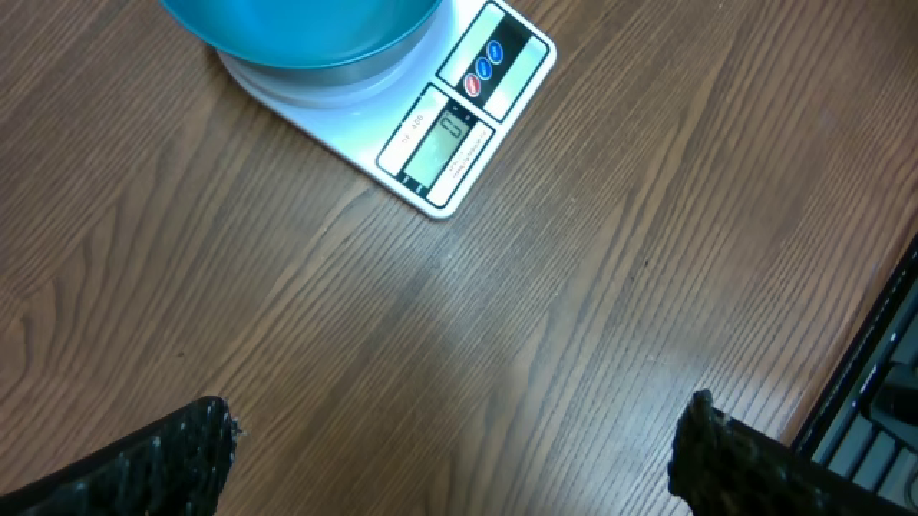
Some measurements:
In the gripper's frame, the scale at (416, 122)'s up/down displacement from the approach line is 0.7 in up.
To be in line with the scale at (416, 122), the fingertips should slide 1.2 in to the left.
